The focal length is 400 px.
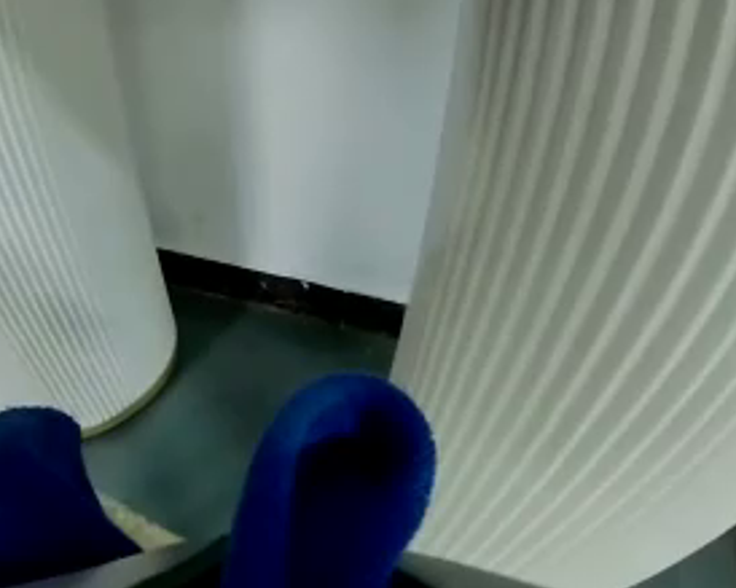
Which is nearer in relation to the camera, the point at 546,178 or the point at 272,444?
the point at 272,444

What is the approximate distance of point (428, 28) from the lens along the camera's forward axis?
48.8 cm

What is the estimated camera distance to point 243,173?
2.188ft

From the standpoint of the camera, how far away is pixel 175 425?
0.586 m

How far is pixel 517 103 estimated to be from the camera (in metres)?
0.144

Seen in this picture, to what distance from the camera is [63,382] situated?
447mm

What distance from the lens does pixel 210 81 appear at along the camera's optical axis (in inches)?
22.99

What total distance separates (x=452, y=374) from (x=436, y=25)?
47.4 cm

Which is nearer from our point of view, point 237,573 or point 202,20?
point 237,573

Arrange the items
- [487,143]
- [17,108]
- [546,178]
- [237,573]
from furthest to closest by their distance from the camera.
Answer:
1. [17,108]
2. [487,143]
3. [546,178]
4. [237,573]

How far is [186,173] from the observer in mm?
691

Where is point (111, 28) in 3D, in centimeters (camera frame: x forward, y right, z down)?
(54.7, -41.1, -47.5)

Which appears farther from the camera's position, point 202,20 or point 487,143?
point 202,20

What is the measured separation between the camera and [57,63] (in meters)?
0.310

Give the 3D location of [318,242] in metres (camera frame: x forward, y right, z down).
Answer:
(0.713, -0.086, -0.091)

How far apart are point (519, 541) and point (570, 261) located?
0.570 feet

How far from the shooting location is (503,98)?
0.149m

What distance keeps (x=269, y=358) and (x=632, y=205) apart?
2.207 ft

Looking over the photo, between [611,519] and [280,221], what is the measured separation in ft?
2.108

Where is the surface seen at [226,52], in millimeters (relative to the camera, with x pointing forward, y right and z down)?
(552, -198, -376)

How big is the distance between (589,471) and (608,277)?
9.3 cm

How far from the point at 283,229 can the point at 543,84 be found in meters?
0.623

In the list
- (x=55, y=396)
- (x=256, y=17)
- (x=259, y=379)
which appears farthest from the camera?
(x=259, y=379)
